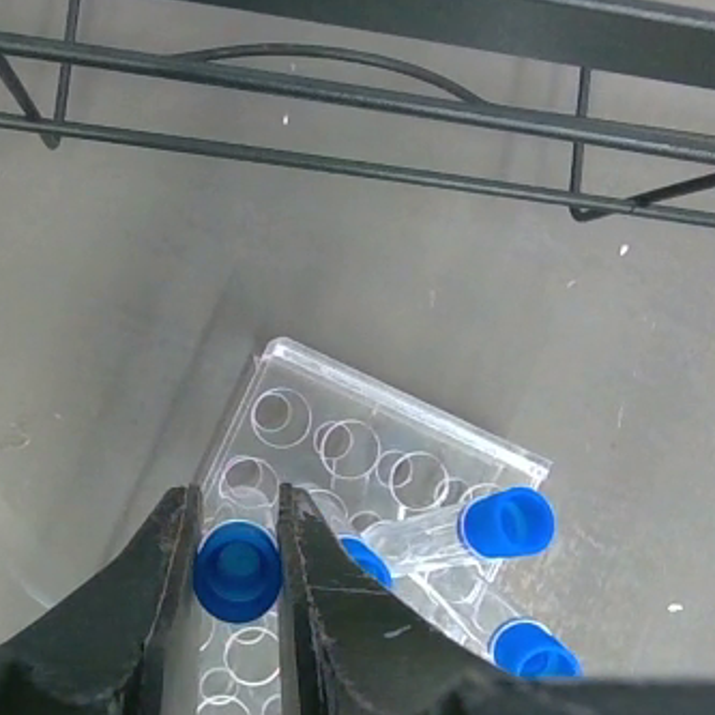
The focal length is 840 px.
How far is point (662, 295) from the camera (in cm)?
24.4
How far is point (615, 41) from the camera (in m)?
0.090
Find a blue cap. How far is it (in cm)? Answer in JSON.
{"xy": [239, 561], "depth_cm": 12.3}
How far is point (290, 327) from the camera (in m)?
0.239
